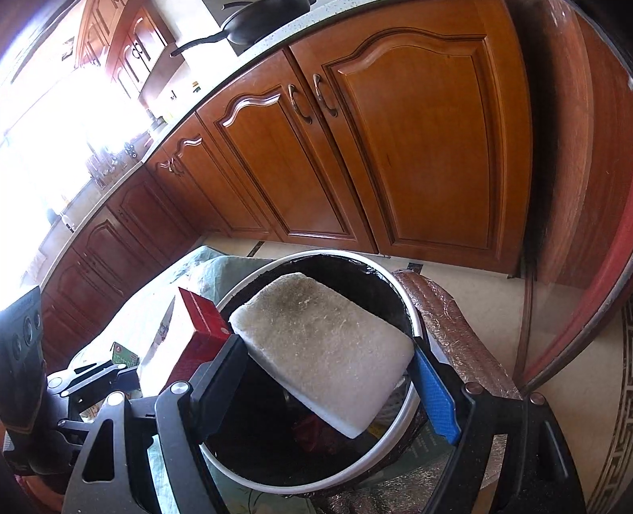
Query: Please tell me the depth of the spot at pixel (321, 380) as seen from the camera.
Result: ~9.6 centimeters.
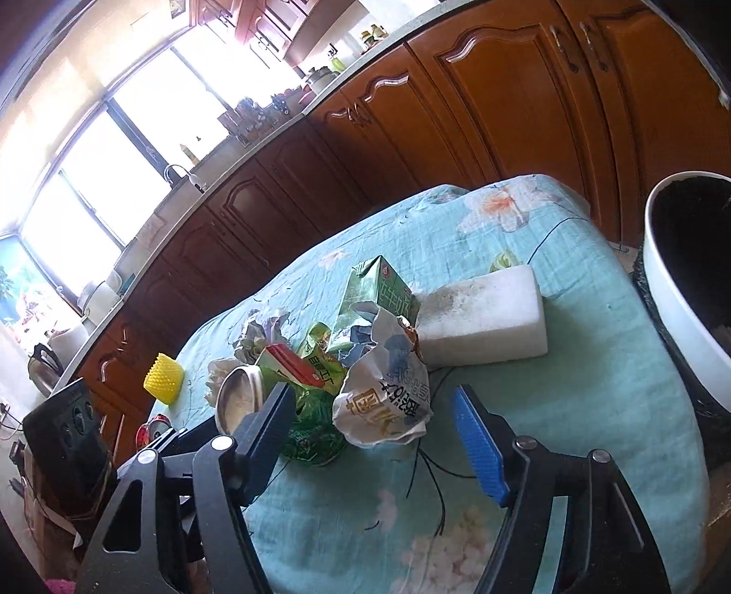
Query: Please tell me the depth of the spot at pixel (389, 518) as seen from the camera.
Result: ~12.6 centimeters.
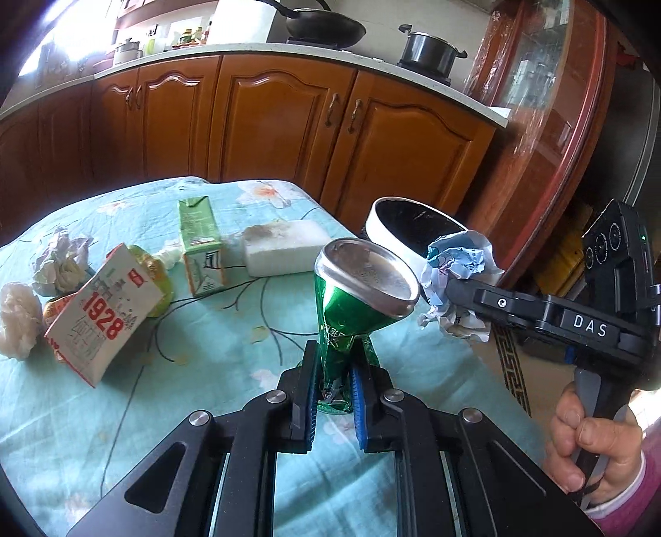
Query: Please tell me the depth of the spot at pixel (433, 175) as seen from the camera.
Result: ~70.7 centimeters.
